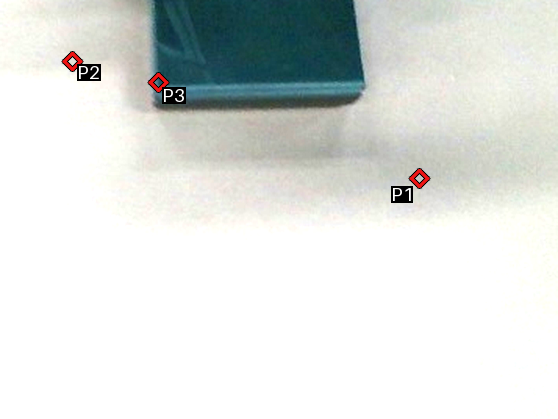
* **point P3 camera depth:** 7.4 inches
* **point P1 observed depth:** 8.8 inches
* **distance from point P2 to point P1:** 5.1 inches
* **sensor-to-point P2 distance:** 7.9 inches
